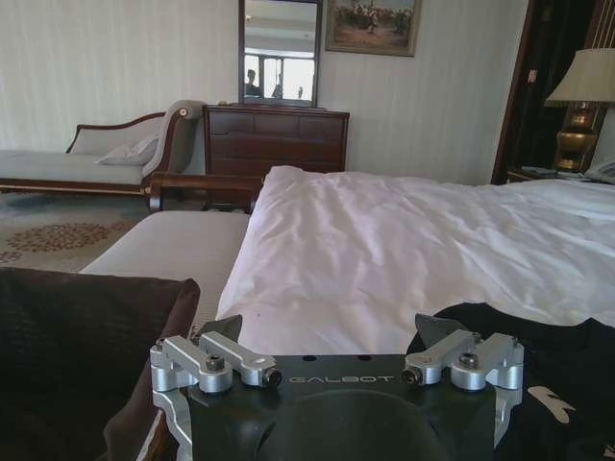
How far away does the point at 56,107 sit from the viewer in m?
3.211

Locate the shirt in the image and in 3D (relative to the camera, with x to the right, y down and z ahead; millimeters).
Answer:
(547, 383), at (258, 161, 406)

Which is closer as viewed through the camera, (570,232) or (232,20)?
(570,232)

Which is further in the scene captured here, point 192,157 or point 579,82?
point 192,157

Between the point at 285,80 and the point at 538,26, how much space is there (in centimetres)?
217.9

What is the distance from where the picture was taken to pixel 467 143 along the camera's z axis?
357.7 centimetres

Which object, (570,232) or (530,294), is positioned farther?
(570,232)

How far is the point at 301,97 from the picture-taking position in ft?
10.874

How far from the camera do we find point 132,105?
3.258 meters

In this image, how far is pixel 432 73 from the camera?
336.0 cm

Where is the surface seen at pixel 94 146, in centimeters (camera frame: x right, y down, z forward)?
(-181.7, -75.7, 320.2)

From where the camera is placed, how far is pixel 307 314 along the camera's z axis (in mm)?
484

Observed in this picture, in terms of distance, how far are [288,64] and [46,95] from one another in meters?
2.064

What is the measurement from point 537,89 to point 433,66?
0.922m

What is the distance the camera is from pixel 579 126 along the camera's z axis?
2.308 m

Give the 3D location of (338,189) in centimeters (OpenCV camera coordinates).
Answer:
(10.5, -15.9, 132.5)

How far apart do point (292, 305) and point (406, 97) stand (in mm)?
3332

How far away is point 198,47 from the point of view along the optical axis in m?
3.158
